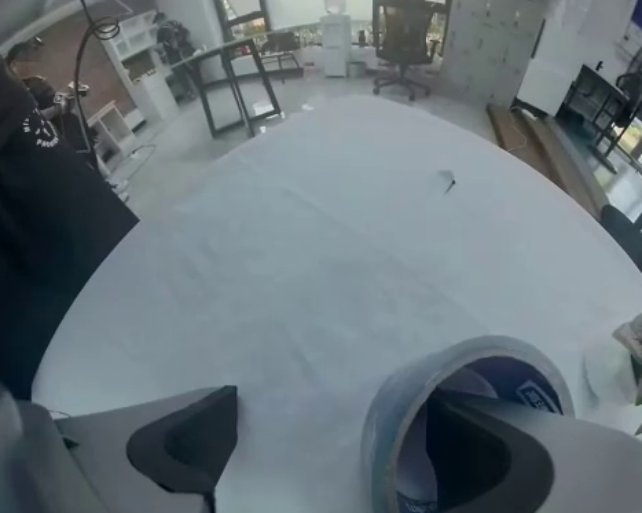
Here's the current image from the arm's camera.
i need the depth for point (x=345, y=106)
I'd estimate 29.3 centimeters.

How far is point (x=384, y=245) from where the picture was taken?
It's roughly 15.5 centimeters from the lens.

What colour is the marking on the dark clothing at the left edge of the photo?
White

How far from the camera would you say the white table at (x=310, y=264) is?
15.4 centimeters, roughly.

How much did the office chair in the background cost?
The photo can't show what the chair cost, so I can't tell.

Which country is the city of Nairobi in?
Kenya

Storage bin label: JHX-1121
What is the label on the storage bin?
The storage bin's label is JHX-1121.

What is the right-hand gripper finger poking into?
A round, hollow roll

